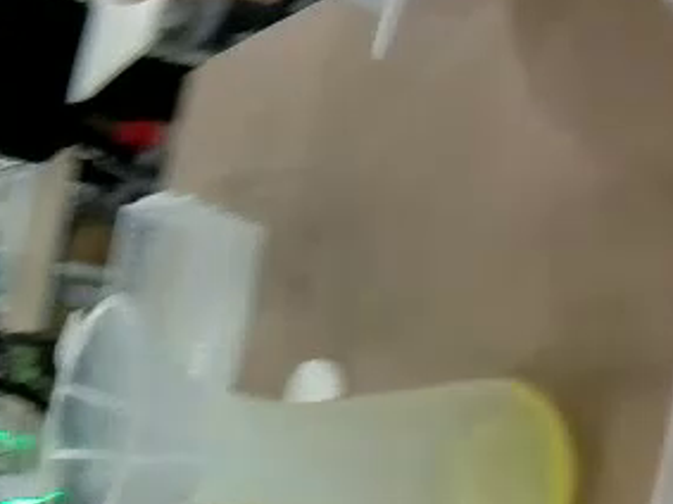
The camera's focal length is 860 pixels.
Tell me the distance from the viewpoint to pixel (448, 250). Give it in centimeters. Answer in JSON. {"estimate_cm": 51.4}
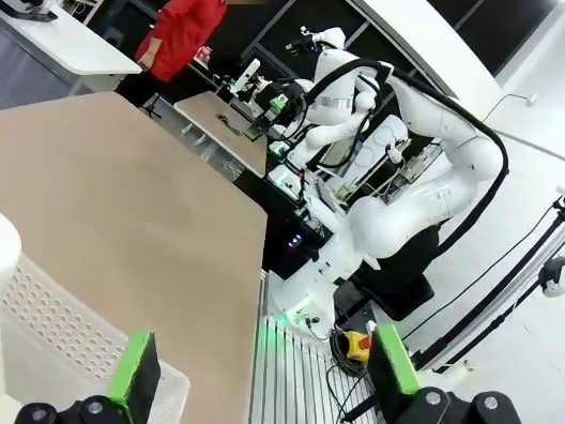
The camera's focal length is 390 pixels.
Tell me the distance from the viewpoint to pixel (536, 30). Give it in centimeters. Answer in JSON. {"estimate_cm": 419.5}
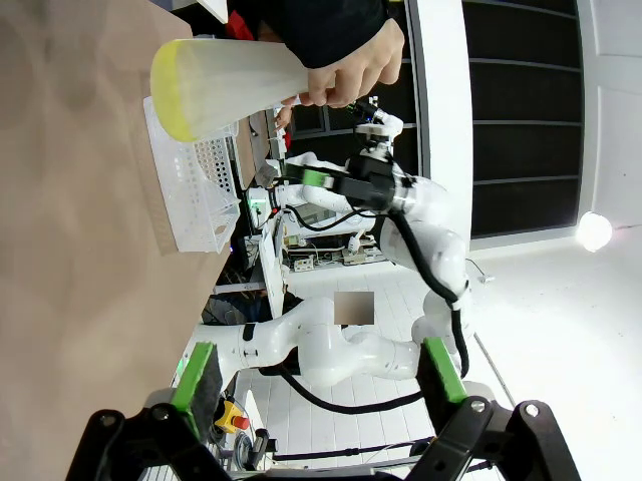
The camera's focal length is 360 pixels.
Tell me the distance from the viewpoint to pixel (294, 139). Give it in centimeters. Answer in JSON. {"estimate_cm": 458.6}
